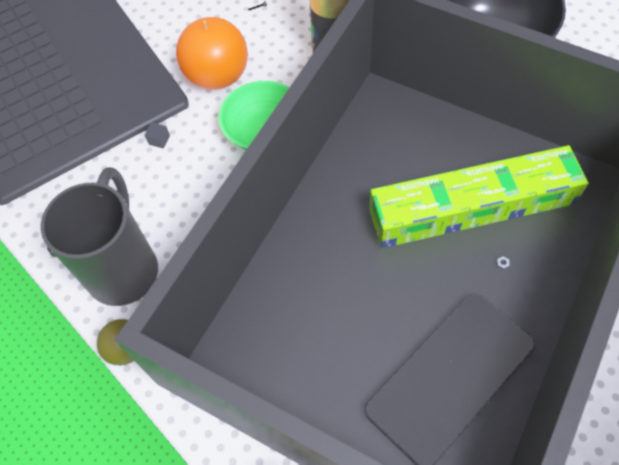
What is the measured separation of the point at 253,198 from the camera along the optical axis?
0.56m

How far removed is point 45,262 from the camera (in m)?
0.63

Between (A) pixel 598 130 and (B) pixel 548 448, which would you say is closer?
(B) pixel 548 448

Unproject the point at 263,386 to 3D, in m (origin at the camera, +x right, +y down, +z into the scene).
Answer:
(-0.038, 0.130, 0.561)

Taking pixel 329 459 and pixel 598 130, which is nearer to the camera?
pixel 329 459

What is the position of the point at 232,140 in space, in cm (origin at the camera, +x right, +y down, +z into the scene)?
(-7.5, -8.9, 64.8)

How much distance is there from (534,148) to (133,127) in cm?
40.6

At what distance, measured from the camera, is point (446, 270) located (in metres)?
0.60

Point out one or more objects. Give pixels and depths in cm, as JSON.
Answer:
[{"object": "mug", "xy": [91, 229], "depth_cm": 59.8}, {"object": "cube", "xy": [157, 135], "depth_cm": 66.9}, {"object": "box", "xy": [476, 196], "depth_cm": 59.3}, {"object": "laptop", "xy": [25, 89], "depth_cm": 70.9}]

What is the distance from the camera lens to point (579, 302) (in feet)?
1.79

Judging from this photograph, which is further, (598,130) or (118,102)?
(118,102)

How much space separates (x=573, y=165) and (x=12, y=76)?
0.58m

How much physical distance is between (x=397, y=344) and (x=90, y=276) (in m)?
0.26

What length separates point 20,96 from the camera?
705 millimetres

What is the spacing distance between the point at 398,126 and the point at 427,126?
0.098 ft

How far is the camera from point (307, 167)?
0.65 meters

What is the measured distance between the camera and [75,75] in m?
0.72

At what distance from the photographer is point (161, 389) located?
567 mm
